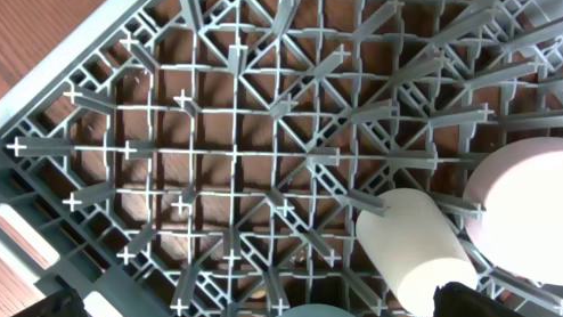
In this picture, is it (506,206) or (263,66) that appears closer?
(506,206)

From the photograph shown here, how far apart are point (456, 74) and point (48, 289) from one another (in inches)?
15.42

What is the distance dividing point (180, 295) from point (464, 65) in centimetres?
33.8

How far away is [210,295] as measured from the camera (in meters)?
0.340

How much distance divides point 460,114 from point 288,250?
199mm

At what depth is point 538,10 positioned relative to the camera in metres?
0.377

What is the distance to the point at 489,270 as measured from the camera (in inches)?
14.71

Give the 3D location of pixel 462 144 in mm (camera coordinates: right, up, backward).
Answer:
(177, 14, -378)

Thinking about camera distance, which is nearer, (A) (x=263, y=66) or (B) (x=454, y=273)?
(B) (x=454, y=273)

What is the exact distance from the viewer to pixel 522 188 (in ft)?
0.940

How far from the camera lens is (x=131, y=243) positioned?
0.308m

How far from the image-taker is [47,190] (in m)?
0.319

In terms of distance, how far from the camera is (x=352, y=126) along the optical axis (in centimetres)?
35.3

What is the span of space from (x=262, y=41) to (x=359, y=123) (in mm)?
115

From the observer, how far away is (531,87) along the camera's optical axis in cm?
37.9

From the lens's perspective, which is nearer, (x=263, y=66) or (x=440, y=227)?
(x=440, y=227)

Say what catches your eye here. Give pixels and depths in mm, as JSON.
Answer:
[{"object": "white bowl", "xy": [547, 211], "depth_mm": 283}, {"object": "cup", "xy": [414, 252], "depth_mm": 271}]

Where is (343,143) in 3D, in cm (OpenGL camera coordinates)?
(5.8, 1.4, -35.5)
